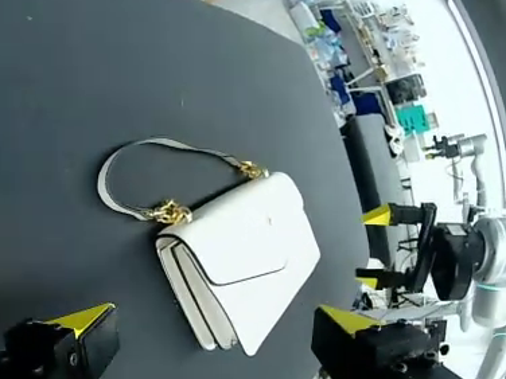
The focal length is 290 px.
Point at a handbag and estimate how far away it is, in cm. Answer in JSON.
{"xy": [237, 243], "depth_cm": 26.6}
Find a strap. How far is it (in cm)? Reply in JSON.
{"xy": [104, 182], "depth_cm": 23.2}
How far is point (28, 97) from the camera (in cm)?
18.8
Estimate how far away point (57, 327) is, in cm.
7.3
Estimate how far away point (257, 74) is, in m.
0.469
